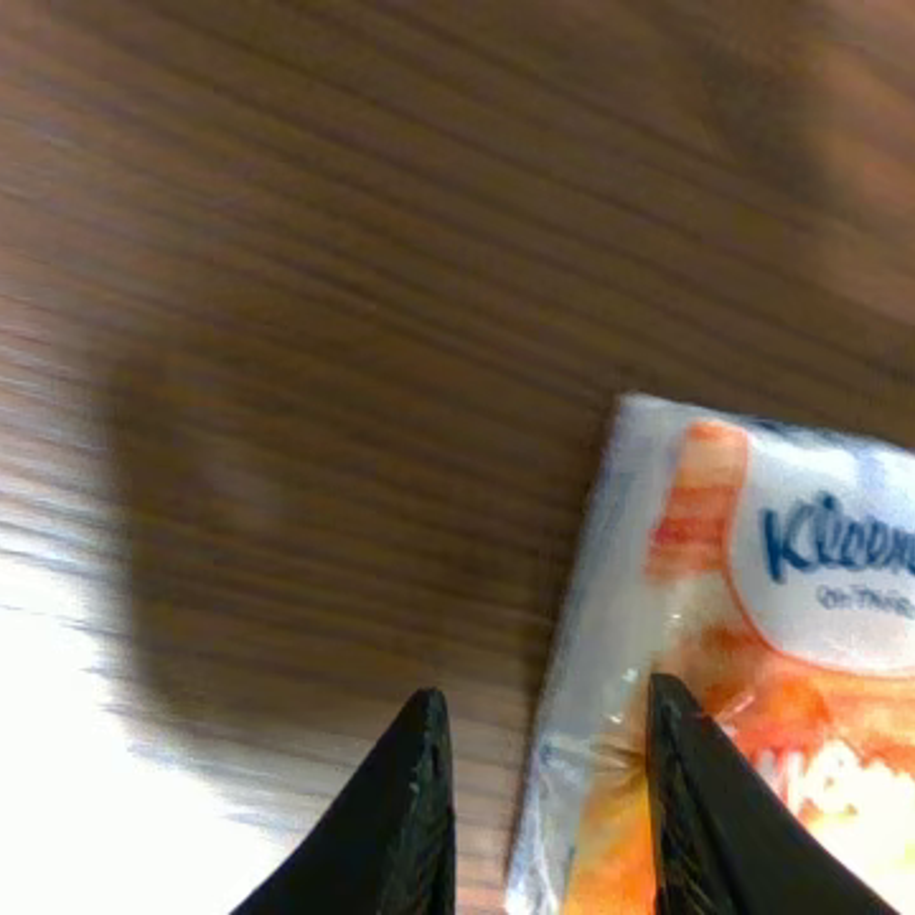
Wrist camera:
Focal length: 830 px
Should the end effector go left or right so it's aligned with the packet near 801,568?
Right
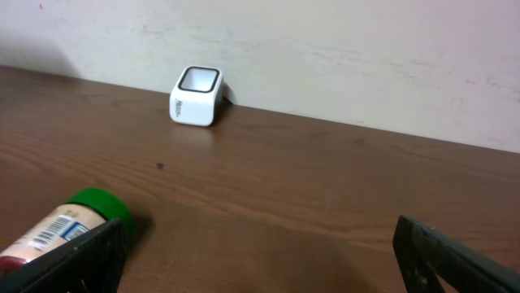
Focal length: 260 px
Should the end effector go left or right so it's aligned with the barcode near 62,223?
Left
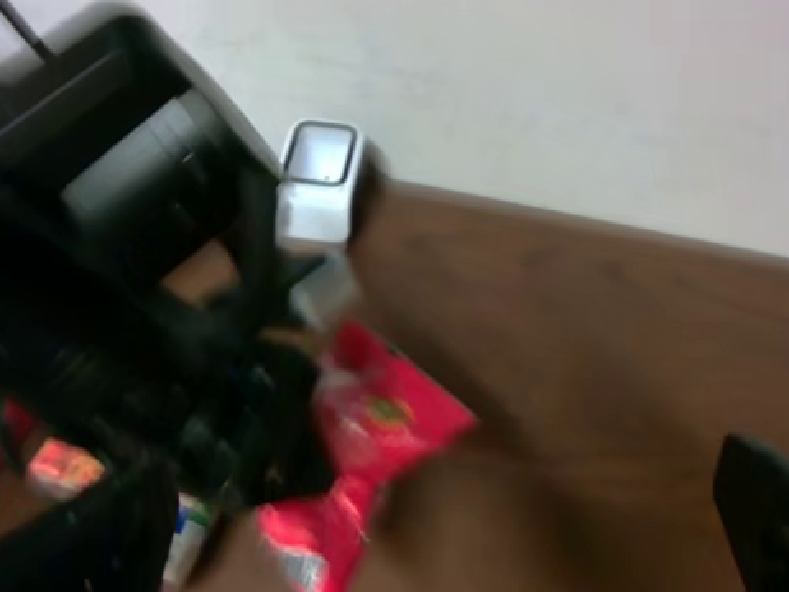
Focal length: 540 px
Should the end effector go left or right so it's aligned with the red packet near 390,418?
Left
